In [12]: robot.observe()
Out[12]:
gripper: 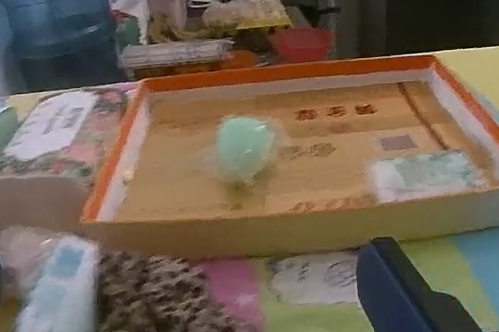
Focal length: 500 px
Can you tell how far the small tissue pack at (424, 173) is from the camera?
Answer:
300mm or so.
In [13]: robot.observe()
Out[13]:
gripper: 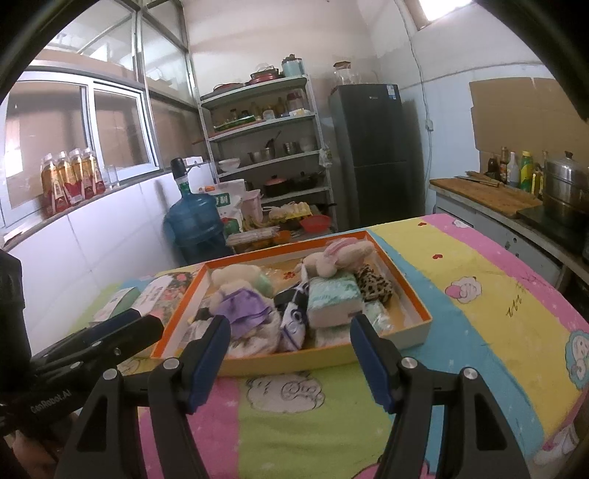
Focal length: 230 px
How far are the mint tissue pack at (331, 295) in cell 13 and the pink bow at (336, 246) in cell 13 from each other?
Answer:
61mm
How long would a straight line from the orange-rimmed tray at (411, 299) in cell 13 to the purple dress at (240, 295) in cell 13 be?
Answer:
~187mm
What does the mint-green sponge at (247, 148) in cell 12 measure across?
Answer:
I'd say 44mm.
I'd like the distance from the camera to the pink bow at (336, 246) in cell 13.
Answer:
Somewhere near 246mm.
